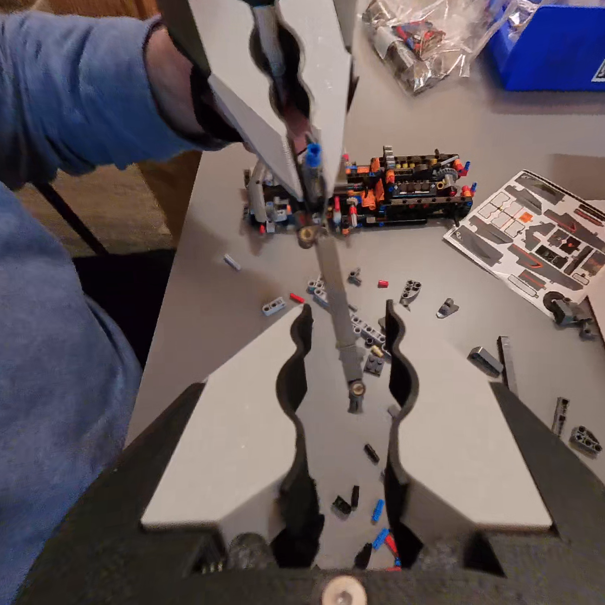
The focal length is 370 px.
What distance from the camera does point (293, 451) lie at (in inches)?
2.86

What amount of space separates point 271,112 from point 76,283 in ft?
0.949

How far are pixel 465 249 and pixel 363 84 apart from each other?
0.310m

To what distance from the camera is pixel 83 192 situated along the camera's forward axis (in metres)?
1.633

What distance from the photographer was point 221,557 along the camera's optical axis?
0.063 meters

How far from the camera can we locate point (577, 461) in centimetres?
6.4

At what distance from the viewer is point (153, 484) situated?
2.70 inches

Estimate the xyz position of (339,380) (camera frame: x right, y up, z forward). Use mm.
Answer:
(36, -73, 330)

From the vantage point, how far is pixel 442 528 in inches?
2.38

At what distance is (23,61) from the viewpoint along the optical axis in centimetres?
34.5

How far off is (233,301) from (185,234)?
105 millimetres

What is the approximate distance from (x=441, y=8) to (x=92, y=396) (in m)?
0.693

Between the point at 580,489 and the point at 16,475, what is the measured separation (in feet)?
1.094

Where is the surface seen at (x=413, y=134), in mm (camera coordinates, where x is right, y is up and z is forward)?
(150, 212, 498)

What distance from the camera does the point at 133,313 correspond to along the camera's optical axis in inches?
19.35

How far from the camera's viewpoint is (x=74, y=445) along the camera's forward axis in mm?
307

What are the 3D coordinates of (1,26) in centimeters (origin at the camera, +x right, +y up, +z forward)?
(-23.1, 21.2, 35.6)
